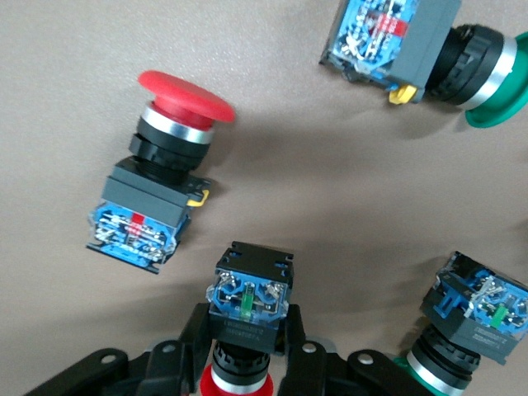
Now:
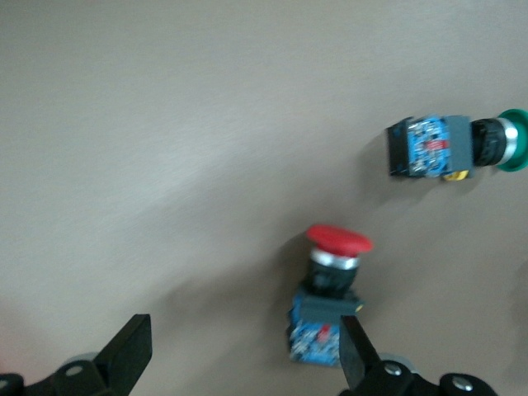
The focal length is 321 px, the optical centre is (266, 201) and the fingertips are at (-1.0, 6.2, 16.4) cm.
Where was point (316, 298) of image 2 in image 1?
[131, 173]
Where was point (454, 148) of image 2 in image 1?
[411, 40]
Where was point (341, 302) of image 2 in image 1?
[169, 188]
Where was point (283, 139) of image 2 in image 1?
out of view
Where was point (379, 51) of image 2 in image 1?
out of view
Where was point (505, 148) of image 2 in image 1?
[484, 81]
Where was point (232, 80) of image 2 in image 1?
out of view
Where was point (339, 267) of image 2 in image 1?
[176, 136]
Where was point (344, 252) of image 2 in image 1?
[188, 117]
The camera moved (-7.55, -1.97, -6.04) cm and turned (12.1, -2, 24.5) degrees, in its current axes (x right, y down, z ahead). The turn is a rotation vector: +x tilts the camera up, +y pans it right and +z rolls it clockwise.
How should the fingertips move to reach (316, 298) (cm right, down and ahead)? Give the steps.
Same point in image 1: (131, 173)
Lens distortion: small
Corrected for the turn = (131, 173) rotated by (-12.1, 2, -24.5) degrees = (156, 296)
Parallax in x = 156 - 316 = -160 px
Pixels from centre = 156 - 266 = -110 px
Depth = (focal length * move right - pixels from centre * move ahead) / parallax = (321 * (-7.55) - (-110) * (-6.04)) / (-160) = (-2423.55 - 664.4) / (-160) = -3087.95 / (-160) = 19.3 cm
Right of the camera = (x - centre x) * depth / focal length = (316 - 266) * 19.3 / 321 = 3.0 cm
Down from the camera = (y - centre y) * depth / focal length = (298 - 201) * 19.3 / 321 = 5.8 cm
Offset = (right, down, depth) - fingertips = (3.0, 5.8, 19.3) - (-1.0, 6.2, 16.4) = (4.0, -0.4, 2.9) cm
If I closed now, would that point be between the fingertips? no
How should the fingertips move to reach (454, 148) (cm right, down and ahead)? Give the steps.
Same point in image 1: (411, 40)
Lens distortion: small
Corrected for the turn = (411, 40) rotated by (-12.1, 2, -24.5) degrees = (350, 72)
Parallax in x = 350 - 454 = -104 px
Pixels from centre = 350 - 266 = 84 px
Depth = (focal length * move right - pixels from centre * move ahead) / parallax = (321 * (-7.55) - 84 * (-6.04)) / (-104) = (-2423.55 - (-507.36)) / (-104) = -1916.19 / (-104) = 18.4 cm
Right of the camera = (x - centre x) * depth / focal length = (454 - 266) * 18.4 / 321 = 10.8 cm
Down from the camera = (y - centre y) * depth / focal length = (148 - 201) * 18.4 / 321 = -3.0 cm
Offset = (right, down, depth) - fingertips = (10.8, -3.0, 18.4) - (-1.0, 6.2, 16.4) = (11.8, -9.2, 2.0) cm
If I closed now, would that point be between the fingertips? no
